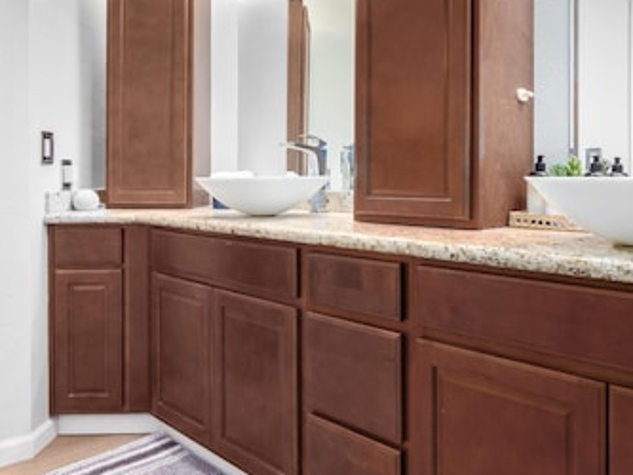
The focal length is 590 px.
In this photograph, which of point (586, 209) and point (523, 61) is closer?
point (586, 209)

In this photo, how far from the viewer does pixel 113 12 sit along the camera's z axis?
2.68m

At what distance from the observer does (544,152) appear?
1.78m

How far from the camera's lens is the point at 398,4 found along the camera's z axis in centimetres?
172

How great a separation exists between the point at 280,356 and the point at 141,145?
4.77 ft

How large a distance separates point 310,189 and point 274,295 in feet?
1.75

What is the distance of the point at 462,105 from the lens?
1.59 meters

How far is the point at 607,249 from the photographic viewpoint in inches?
46.0

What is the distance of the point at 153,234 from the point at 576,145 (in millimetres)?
1592

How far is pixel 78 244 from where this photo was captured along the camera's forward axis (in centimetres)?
248

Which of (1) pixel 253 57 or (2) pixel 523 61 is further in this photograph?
(1) pixel 253 57

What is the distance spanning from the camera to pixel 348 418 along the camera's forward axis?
5.10 feet

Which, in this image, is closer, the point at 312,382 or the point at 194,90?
the point at 312,382

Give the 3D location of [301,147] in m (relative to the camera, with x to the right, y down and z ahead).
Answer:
(-0.06, -0.38, 2.42)

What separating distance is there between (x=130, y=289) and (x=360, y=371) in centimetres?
128

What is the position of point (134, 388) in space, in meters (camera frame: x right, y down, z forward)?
(-0.72, 0.60, 2.50)

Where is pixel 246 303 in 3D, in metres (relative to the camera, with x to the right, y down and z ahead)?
(-0.21, 0.20, 1.86)

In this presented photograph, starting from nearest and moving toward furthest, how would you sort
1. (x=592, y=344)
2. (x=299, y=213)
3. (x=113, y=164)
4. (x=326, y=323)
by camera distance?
(x=592, y=344)
(x=326, y=323)
(x=299, y=213)
(x=113, y=164)

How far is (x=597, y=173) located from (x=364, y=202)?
0.72m

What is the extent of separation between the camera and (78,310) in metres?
2.50

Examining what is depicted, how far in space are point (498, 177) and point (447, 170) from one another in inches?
6.2

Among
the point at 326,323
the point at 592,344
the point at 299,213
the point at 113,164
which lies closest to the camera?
the point at 592,344

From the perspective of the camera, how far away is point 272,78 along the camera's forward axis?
2772 mm
